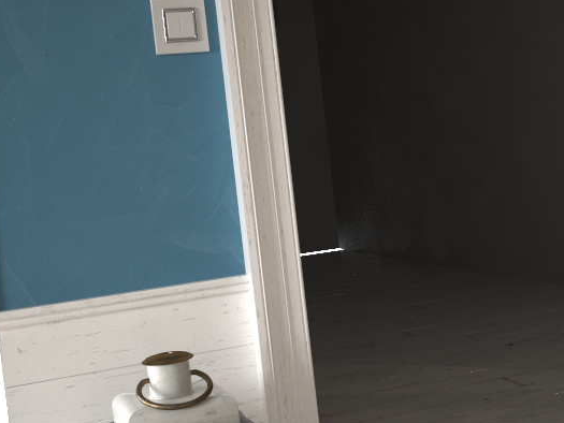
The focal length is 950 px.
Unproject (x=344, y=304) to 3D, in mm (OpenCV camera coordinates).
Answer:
(358, 530, 5436)

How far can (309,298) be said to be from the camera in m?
5.81

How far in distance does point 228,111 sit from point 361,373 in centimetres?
174

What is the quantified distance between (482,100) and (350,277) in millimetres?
1608

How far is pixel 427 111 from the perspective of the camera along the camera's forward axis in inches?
258

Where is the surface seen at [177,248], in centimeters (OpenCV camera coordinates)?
(-24, 9, 224)

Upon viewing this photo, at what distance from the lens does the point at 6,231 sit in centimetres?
213

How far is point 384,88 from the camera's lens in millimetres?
7241

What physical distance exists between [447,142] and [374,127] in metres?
1.28

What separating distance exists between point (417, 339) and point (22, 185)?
245 centimetres

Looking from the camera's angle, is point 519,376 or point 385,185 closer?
point 519,376

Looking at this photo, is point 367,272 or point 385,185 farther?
point 385,185

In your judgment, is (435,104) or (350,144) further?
(350,144)

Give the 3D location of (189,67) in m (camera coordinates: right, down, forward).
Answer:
(-0.21, -0.34, 2.24)

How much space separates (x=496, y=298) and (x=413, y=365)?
1.42 metres

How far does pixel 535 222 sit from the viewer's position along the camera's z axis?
5361 mm

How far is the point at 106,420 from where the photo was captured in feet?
7.21

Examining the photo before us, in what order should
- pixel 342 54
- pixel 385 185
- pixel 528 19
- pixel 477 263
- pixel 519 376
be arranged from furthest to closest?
pixel 342 54, pixel 385 185, pixel 477 263, pixel 528 19, pixel 519 376

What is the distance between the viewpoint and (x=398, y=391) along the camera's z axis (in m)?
3.35

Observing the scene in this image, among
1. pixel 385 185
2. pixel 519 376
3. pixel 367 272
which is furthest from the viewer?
pixel 385 185

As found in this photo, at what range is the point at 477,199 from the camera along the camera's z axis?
6.00 m

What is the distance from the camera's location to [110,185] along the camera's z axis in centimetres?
219

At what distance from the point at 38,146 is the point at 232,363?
2.19 feet
